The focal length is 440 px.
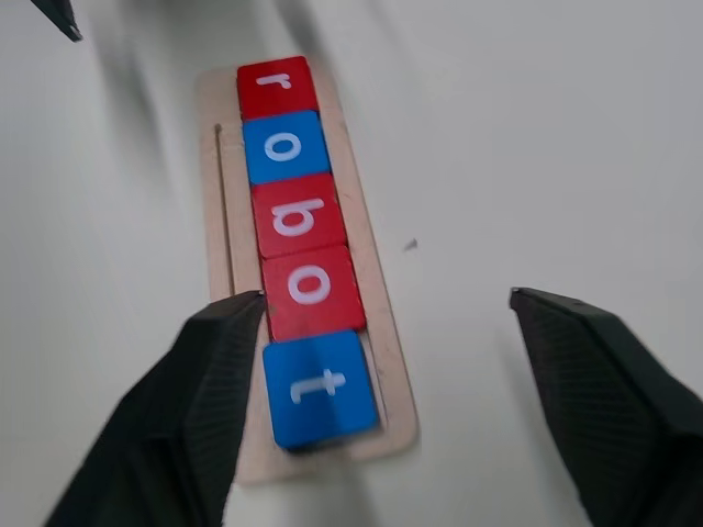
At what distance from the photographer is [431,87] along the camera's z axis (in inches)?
8.01

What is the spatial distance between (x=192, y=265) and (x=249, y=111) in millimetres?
70

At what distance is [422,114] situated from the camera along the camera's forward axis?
19.7 cm

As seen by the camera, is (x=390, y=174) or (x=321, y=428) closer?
(x=321, y=428)

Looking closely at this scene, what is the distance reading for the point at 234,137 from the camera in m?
0.186

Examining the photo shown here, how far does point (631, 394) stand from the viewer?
6.4cm

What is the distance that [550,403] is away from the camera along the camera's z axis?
86 mm

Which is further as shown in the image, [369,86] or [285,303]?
[369,86]

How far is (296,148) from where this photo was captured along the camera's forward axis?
0.177 m

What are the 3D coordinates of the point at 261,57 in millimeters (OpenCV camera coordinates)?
(-41, -101, 211)

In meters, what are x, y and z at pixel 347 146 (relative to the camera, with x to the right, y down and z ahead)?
(0.001, -0.050, 0.186)

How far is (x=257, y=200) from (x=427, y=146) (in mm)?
79

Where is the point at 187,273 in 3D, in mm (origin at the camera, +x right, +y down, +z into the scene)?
(-63, 4, 171)

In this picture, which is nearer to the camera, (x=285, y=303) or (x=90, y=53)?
(x=285, y=303)

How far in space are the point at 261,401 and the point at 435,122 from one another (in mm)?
139

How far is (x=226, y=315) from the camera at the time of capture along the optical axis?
3.21 inches

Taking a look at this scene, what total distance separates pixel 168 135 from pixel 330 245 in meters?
0.099

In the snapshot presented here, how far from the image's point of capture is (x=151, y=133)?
0.649 feet

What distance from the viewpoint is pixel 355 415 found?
0.439 ft

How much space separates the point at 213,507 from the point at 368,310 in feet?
0.311

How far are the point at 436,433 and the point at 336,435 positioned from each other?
0.118ft
